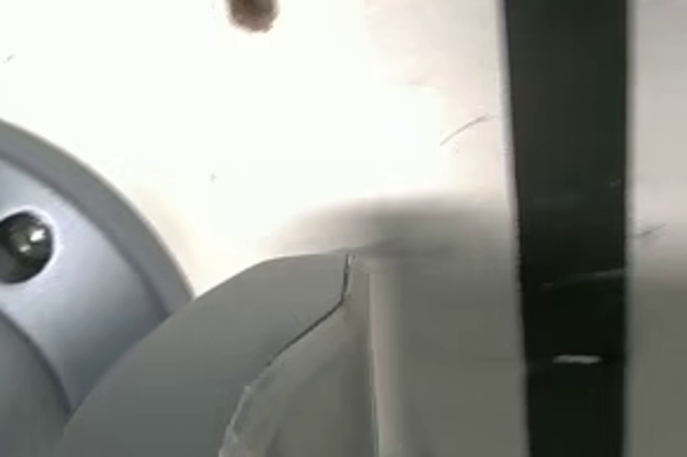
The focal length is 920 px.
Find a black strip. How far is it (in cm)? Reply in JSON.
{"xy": [570, 234], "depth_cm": 16.2}
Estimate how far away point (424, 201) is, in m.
0.164
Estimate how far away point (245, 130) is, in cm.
16.4
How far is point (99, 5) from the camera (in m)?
0.156
